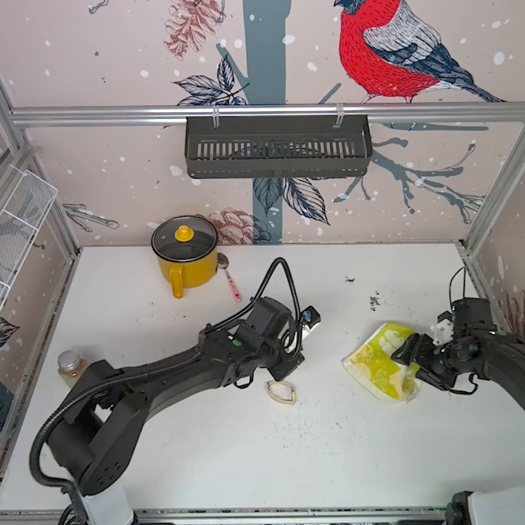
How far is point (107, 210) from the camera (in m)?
1.176
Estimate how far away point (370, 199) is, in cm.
116.7
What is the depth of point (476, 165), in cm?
107.5
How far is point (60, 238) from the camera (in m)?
1.208
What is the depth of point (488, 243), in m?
1.208
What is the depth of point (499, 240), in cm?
118.8
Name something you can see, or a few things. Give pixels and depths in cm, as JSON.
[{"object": "black hanging wire basket", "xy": [275, 149], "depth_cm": 106.2}, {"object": "pink handled spoon", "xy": [222, 260], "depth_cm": 118.7}, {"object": "yellow pot with lid", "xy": [185, 246], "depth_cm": 110.4}]
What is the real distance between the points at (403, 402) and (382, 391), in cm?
6.4
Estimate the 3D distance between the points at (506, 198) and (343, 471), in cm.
82.5
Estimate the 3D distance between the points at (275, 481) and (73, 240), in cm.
87.2
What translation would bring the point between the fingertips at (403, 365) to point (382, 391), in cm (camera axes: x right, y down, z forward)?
-4.6, 5.8, 0.4
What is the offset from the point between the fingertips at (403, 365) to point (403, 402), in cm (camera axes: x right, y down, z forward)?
0.9, 8.6, 2.3
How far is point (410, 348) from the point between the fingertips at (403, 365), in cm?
9.4
